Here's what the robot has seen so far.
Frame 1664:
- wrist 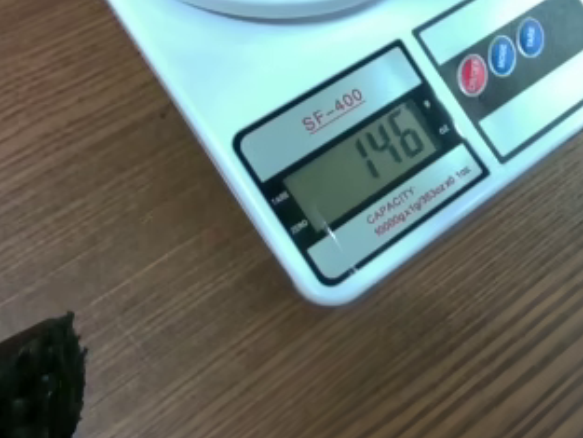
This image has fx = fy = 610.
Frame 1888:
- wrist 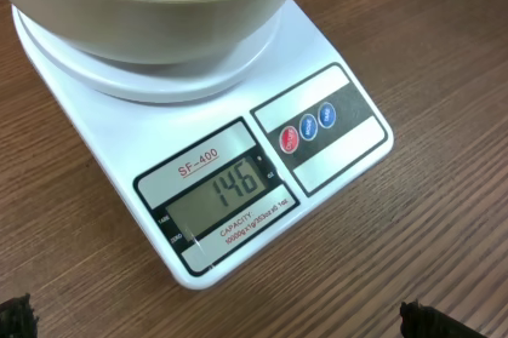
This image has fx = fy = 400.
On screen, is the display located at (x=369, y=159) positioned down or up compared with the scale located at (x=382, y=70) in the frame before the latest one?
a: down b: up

a

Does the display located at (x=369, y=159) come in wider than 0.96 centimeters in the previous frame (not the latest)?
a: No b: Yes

b

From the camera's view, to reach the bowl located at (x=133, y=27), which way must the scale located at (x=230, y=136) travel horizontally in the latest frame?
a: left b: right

a

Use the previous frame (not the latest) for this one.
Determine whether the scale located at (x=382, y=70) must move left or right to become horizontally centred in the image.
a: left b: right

a

